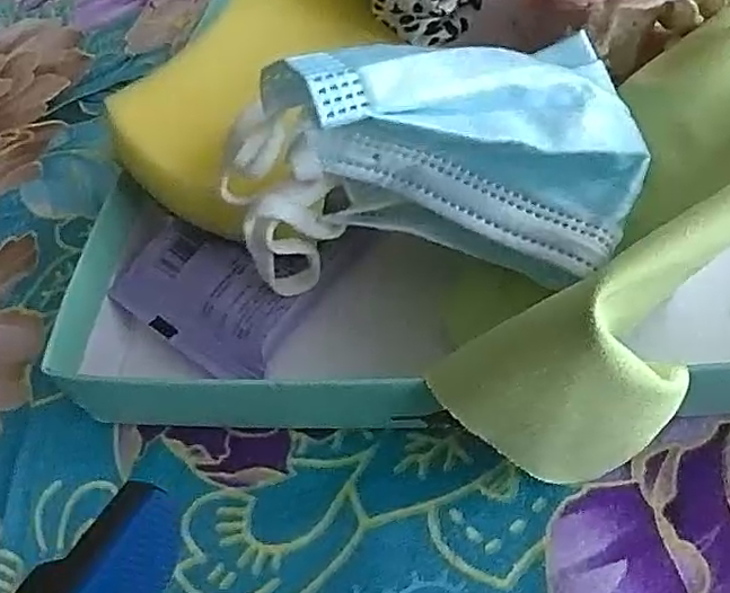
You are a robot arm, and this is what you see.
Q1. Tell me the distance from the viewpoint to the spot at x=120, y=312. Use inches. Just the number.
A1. 8.7

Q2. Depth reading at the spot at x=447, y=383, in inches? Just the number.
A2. 6.0

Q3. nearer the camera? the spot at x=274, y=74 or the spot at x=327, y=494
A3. spot at x=274, y=74

